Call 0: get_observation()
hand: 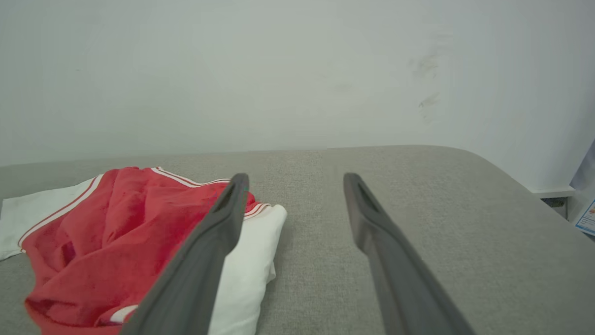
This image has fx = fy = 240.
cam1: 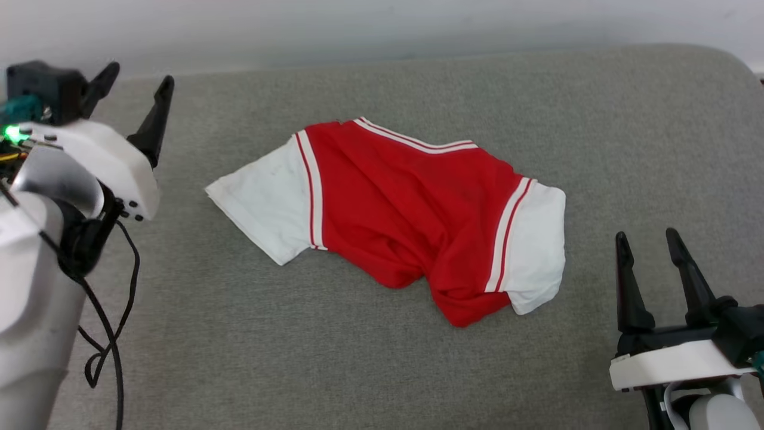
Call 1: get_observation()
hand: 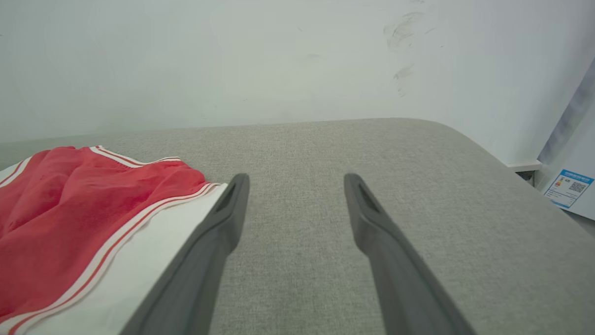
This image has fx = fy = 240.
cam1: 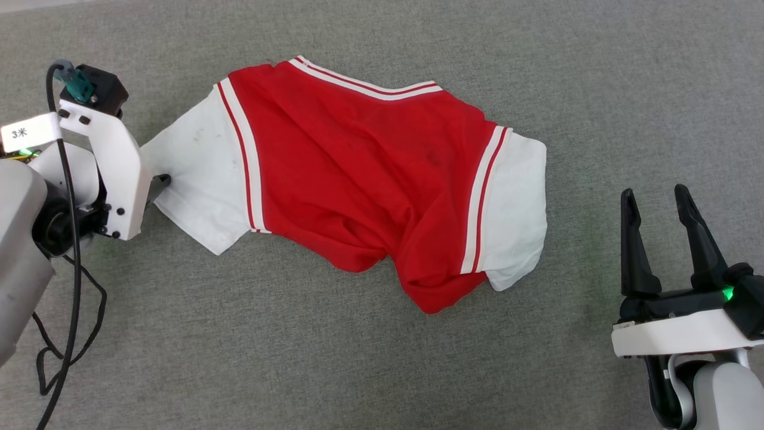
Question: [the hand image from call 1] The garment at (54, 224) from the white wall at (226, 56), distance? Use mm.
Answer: 451 millimeters

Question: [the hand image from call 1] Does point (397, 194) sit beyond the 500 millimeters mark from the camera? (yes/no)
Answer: no

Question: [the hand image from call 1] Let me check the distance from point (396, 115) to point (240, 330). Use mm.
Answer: 595 millimeters

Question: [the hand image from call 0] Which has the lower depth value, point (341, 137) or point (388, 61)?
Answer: point (388, 61)

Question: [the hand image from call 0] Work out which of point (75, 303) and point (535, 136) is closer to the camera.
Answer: point (75, 303)

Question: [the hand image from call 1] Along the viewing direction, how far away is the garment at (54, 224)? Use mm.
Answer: 145 millimeters

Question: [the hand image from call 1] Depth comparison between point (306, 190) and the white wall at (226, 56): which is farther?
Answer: the white wall at (226, 56)

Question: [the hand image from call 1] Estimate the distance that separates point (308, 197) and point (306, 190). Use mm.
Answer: 11 millimeters

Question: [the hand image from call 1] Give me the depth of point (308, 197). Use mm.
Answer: 236 millimeters

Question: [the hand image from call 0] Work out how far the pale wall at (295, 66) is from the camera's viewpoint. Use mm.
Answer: 543 millimeters

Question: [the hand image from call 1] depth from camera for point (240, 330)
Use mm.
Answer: 144 millimeters

